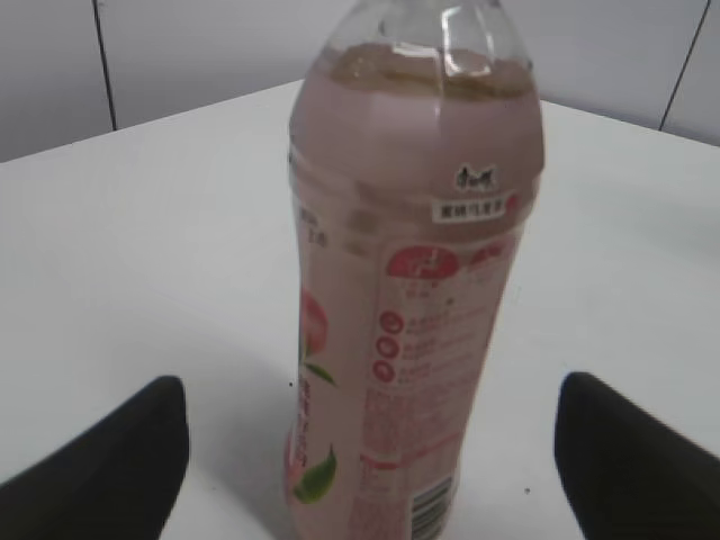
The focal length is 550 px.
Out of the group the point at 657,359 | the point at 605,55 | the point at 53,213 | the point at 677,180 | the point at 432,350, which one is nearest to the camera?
the point at 432,350

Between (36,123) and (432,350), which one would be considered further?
(36,123)

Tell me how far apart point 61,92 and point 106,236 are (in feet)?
0.899

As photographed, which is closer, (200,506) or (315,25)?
(200,506)

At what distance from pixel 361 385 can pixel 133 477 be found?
0.060 metres

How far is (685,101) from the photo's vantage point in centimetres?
55.7

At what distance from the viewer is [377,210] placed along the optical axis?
0.109m

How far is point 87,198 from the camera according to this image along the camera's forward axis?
35.9cm

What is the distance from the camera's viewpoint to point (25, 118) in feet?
1.645

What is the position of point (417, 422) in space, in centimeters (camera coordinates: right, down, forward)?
(1.4, 4.2, 13.7)

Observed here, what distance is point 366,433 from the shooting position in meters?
0.139

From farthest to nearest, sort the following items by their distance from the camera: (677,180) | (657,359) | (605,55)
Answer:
(605,55) > (677,180) > (657,359)

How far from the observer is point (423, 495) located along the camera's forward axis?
0.503 ft

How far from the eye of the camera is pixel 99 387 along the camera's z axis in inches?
9.11

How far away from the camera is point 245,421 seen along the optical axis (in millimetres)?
223

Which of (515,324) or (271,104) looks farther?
(271,104)

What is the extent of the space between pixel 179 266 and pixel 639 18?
507 millimetres

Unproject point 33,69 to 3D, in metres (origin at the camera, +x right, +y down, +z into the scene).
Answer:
(-0.287, -0.160, 0.490)

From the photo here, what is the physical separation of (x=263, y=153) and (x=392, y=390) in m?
0.343

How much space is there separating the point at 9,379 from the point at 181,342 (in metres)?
0.069

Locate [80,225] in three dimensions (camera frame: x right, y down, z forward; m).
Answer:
(-0.166, -0.015, 0.332)

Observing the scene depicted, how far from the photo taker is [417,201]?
0.107 m
